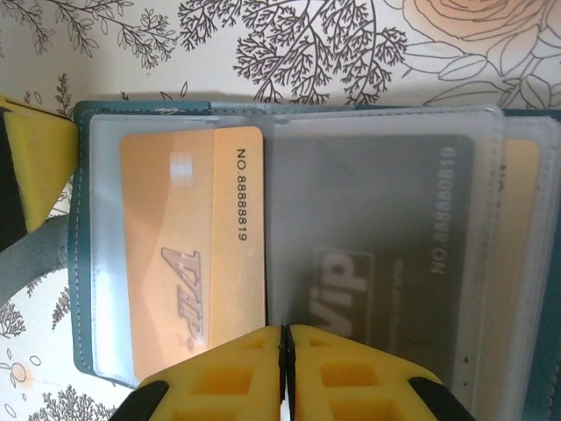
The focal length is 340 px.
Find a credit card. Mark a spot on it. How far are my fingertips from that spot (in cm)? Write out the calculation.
Where the fingertips would meet: at (287, 340), depth ≈ 9.3 cm
Credit card: at (369, 212), depth ≈ 8.8 cm
Forward = object depth - fingertip depth = 8.8 - 9.3 = -0.5 cm
Right of the fingertips ≈ 2.1 cm
Down from the fingertips ≈ -3.5 cm
Distance = √(forward² + right² + down²) = √((-0.5)² + 2.1² + (-3.5)²) = 4.1 cm
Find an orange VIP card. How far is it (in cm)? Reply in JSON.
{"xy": [191, 183], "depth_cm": 10.3}
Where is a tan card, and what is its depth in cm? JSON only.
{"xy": [521, 161], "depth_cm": 7.7}
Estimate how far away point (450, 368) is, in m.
0.09
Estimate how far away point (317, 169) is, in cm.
9.2
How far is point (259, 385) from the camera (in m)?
0.06
